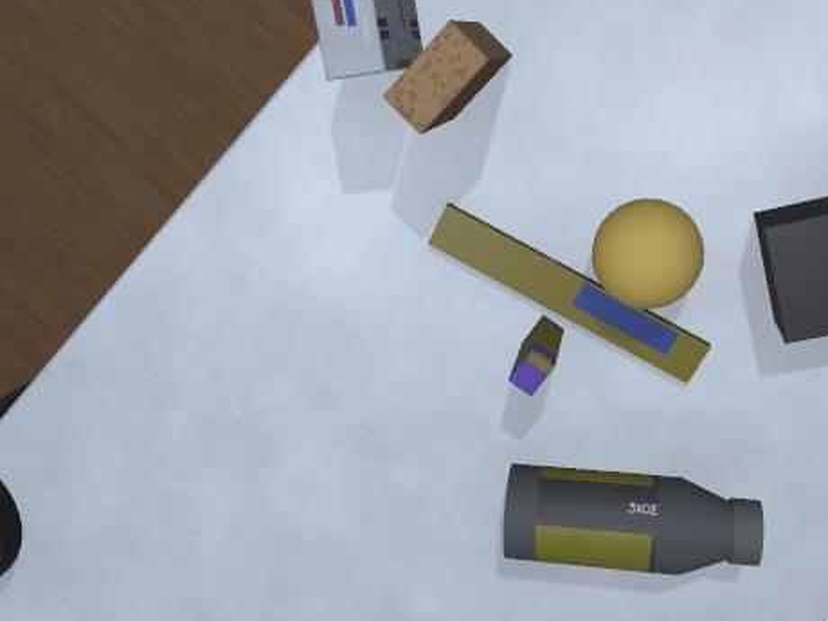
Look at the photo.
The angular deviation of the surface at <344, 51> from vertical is 90°.
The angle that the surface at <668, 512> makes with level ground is 44°.
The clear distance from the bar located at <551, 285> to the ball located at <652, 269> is 0.9 centimetres.
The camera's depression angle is 68°.
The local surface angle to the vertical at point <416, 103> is 90°.
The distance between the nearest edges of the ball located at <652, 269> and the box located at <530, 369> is 3.3 centimetres.
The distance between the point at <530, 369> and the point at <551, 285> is 5.3 centimetres.
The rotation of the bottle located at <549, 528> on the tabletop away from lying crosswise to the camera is 1°.
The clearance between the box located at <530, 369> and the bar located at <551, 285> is 0.5 centimetres.
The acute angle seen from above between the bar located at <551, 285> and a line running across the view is 26°.
